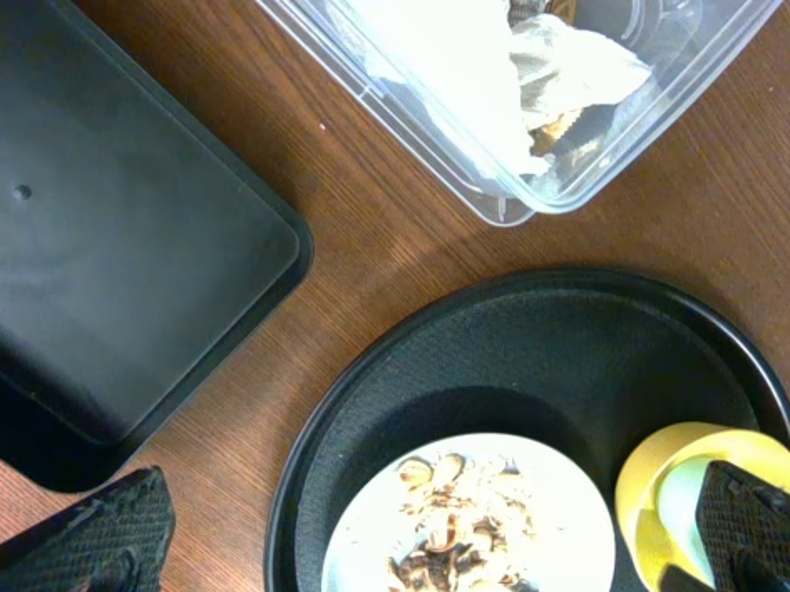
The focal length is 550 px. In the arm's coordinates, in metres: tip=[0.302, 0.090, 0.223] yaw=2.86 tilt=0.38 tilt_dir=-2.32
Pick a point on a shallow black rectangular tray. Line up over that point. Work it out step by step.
Shallow black rectangular tray: at (109, 251)
Going straight down, the gripper lands at: (369, 312)
Error right in the image ≈ -0.139 m
Error up in the image ≈ 0.036 m
Image right, in the arm's axes = (cos(yaw), sin(yaw)) = (cos(2.86), sin(2.86)) = (-0.961, 0.278)
Image up, in the arm's axes = (-sin(yaw), cos(yaw)) = (-0.278, -0.961)
Move = error right * image right + error up * image up = -0.139 * (-0.961, 0.278) + 0.036 * (-0.278, -0.961) = (0.124, -0.073) m
Goal = tip + move = (0.302, 0.090) + (0.124, -0.073) = (0.426, 0.017) m
Length of the move = sqrt(0.124^2 + (-0.073)^2) = 0.144 m
Lined up already (within 0.02 m)? 0.144 >= 0.02, so no
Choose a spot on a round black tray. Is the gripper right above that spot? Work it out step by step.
Round black tray: at (569, 358)
Going straight down, the gripper lands at: (369, 312)
Error right in the image ≈ 0.127 m
Error up in the image ≈ -0.031 m
Image right, in the arm's axes = (cos(yaw), sin(yaw)) = (cos(2.86), sin(2.86)) = (-0.961, 0.278)
Image up, in the arm's axes = (-sin(yaw), cos(yaw)) = (-0.278, -0.961)
Move = error right * image right + error up * image up = 0.127 * (-0.961, 0.278) + (-0.031) * (-0.278, -0.961) = (-0.113, 0.065) m
Goal = tip + move = (0.302, 0.090) + (-0.113, 0.065) = (0.189, 0.155) m
Length of the move = sqrt((-0.113)^2 + 0.065^2) = 0.130 m
Lined up (within 0.02 m)? 0.130 >= 0.02, so no
